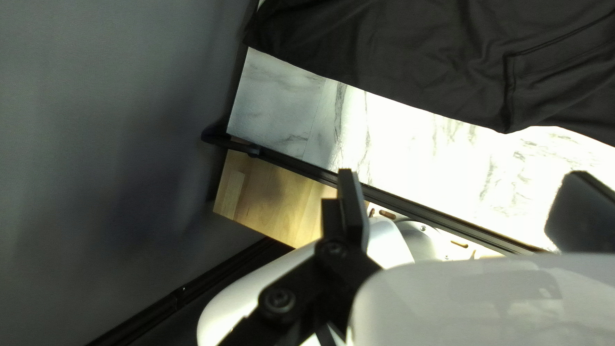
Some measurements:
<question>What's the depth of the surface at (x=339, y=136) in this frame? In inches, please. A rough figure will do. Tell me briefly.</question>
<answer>The surface at (x=339, y=136) sits 23in from the camera.</answer>
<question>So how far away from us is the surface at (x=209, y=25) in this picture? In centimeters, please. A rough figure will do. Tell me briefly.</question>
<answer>The camera sees the surface at (x=209, y=25) at a depth of 55cm.</answer>
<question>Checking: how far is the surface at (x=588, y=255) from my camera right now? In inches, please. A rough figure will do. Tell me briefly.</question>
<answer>The surface at (x=588, y=255) lies at roughly 3in from the camera.</answer>
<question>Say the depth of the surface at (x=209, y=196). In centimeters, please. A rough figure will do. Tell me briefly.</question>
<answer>In camera coordinates, the surface at (x=209, y=196) has a depth of 73cm.</answer>
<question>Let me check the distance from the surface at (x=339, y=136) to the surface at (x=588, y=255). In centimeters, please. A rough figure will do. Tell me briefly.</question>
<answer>The distance of the surface at (x=339, y=136) from the surface at (x=588, y=255) is about 51cm.</answer>
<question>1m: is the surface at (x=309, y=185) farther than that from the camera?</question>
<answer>Nope</answer>
